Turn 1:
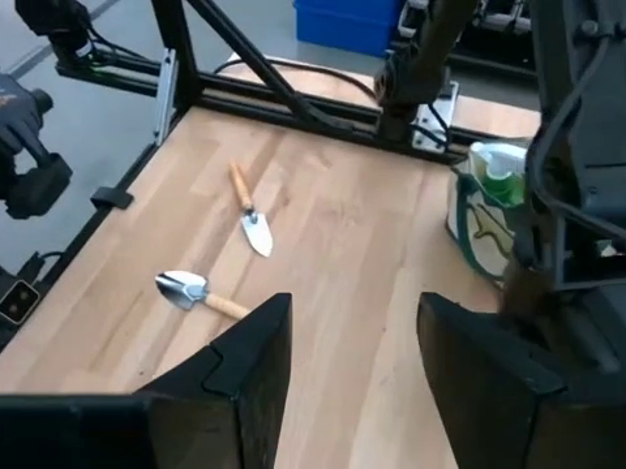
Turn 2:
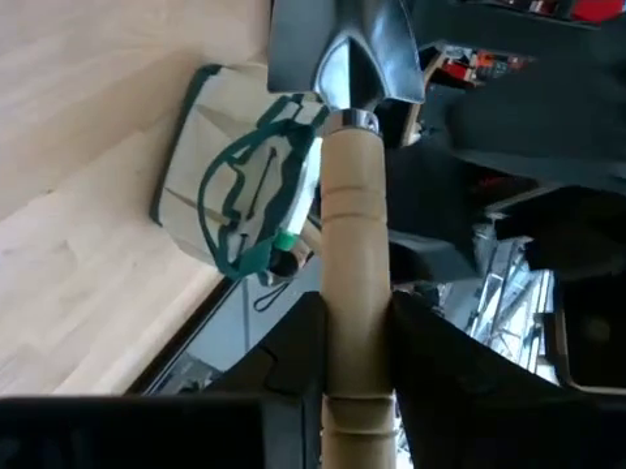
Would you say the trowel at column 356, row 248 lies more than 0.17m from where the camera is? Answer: no
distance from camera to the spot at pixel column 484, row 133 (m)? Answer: The spot at pixel column 484, row 133 sits about 0.080m away.
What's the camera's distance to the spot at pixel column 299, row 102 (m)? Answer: Its depth is about 0.354m.
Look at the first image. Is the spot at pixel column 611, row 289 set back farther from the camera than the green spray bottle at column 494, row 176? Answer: no
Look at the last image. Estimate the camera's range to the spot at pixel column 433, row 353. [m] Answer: Close to 0.072m.
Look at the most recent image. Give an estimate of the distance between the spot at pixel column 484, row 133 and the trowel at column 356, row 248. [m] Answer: It comes to 0.037m.
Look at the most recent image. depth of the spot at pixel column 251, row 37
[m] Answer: Around 0.448m.
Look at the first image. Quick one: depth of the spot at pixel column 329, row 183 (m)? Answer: Close to 0.654m.
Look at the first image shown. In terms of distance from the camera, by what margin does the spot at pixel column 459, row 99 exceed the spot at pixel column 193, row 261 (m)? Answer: Estimated 0.201m.
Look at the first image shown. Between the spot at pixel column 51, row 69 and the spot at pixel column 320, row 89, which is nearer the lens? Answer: Pretty sure it's the spot at pixel column 320, row 89.
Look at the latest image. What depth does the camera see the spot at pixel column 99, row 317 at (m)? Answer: The depth is 0.405m.
